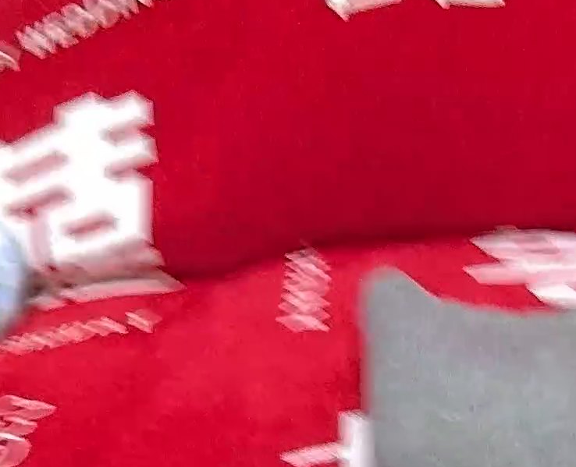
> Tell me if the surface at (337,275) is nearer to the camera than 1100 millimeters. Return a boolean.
true
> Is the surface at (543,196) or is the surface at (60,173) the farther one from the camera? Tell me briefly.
the surface at (60,173)
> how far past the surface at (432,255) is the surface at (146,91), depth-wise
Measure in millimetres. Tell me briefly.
89 millimeters.
